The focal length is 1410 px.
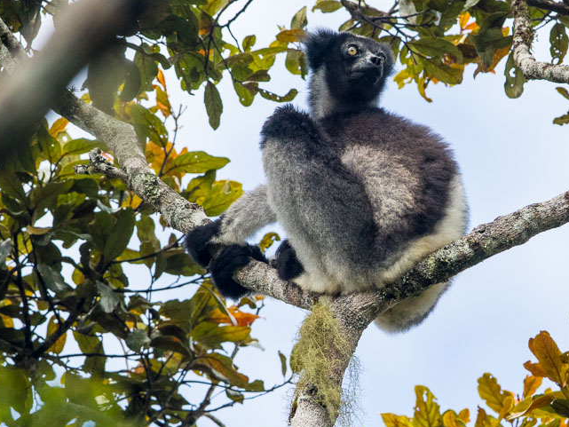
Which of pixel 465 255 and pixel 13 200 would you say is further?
pixel 13 200

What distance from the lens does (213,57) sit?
9840mm

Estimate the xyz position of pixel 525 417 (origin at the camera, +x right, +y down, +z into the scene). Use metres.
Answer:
(1.38, 1.17, 8.09)

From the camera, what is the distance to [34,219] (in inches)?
339

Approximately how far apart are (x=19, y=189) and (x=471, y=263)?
3026mm

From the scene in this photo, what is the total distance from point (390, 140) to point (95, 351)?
93.0 inches

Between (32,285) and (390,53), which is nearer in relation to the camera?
(32,285)

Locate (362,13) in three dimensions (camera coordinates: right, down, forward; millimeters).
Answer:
(584, -1493, 10557)

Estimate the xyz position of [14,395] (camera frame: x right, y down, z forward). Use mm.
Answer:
(-634, 428, 3307)

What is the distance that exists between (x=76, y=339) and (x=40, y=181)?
1122 mm

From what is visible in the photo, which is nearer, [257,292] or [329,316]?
[329,316]

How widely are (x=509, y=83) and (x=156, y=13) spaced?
2930 millimetres

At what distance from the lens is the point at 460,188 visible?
8978 millimetres

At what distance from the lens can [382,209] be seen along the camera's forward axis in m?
8.47

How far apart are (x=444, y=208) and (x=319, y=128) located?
99cm

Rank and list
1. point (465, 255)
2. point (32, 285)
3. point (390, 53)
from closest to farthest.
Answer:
point (465, 255) < point (32, 285) < point (390, 53)

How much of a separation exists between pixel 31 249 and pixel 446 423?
282 centimetres

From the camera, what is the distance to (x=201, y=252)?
28.1 ft

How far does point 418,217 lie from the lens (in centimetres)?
837

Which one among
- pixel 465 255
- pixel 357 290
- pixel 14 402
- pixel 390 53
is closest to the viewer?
pixel 14 402

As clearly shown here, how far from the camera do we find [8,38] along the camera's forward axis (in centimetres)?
770

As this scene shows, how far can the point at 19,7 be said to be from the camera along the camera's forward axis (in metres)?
9.23

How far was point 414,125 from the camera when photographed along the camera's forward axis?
9.78 meters
